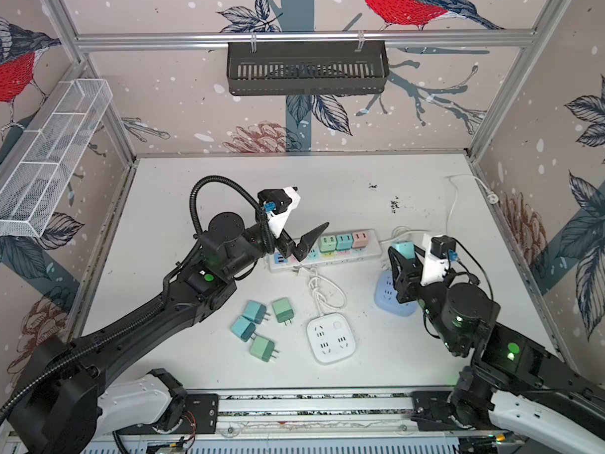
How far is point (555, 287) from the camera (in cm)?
91.0
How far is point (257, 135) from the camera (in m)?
1.227
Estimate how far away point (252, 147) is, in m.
1.260
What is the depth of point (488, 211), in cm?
108.3
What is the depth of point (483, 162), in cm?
126.5
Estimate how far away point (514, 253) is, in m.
1.049
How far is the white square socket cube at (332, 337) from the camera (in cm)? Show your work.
Edges: (309, 343), (354, 331)
Actual span ≈ 10.7 cm
Span in the image = √((354 - 309)² + (343 - 331)²) = 47 px
Focal length ≈ 360 px
Distance from the camera = focal length × actual span / span in the image = 360 × 10.7 / 47 = 82.0 cm
